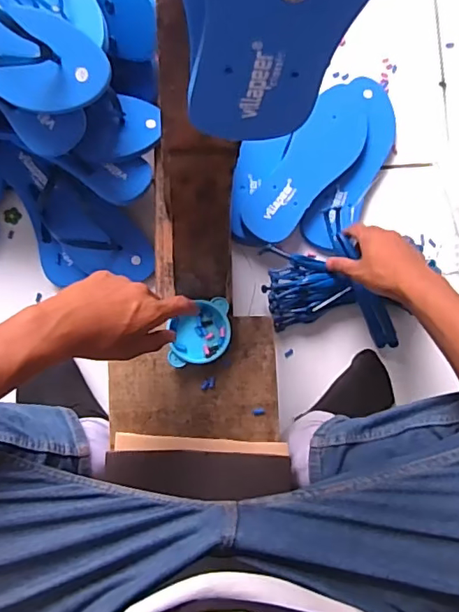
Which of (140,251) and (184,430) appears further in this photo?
(140,251)

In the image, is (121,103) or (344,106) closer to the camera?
(121,103)

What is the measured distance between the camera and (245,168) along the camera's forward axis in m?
0.70

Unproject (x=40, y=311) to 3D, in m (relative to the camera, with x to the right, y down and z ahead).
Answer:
(-0.152, 0.004, 0.407)

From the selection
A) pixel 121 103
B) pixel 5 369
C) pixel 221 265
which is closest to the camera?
pixel 5 369

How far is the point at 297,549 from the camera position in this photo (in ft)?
1.33

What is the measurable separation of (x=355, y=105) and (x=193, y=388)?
1.457 ft

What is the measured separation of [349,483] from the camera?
0.45 meters

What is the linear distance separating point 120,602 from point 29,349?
0.683 feet

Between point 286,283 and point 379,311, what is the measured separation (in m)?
0.12

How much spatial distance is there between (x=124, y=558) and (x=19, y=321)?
0.21 metres

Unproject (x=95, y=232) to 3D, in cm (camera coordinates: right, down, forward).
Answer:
(-16.9, -9.2, 64.8)

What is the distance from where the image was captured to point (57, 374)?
629 mm

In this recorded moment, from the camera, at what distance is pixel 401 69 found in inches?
30.03

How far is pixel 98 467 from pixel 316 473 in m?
0.24

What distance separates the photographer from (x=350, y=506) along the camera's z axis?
43.1 cm

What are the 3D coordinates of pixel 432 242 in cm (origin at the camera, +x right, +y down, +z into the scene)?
(27.7, -8.6, 73.4)

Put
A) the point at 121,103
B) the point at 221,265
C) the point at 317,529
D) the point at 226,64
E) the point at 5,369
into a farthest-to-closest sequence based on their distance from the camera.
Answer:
the point at 121,103 > the point at 221,265 > the point at 317,529 > the point at 5,369 > the point at 226,64

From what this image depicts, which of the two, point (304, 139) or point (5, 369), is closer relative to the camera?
point (5, 369)

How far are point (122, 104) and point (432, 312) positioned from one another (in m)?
0.42

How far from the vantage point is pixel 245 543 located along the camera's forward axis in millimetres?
408

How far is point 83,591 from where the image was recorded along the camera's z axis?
386 mm

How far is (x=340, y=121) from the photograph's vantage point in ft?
2.34
